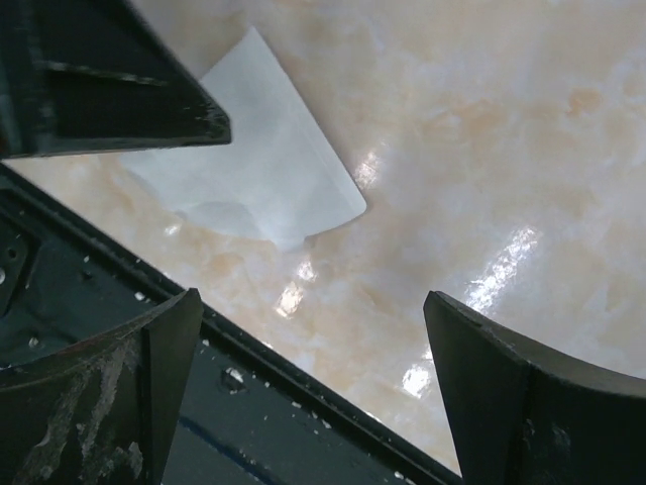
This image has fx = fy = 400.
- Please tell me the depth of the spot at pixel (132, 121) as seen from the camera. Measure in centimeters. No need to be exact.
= 14
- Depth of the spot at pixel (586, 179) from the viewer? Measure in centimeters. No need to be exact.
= 20
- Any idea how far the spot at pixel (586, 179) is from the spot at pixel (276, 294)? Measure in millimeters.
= 180
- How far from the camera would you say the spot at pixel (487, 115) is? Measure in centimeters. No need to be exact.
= 20
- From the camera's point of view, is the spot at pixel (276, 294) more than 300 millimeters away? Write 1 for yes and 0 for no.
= 0
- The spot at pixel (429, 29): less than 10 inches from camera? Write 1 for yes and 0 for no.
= 1
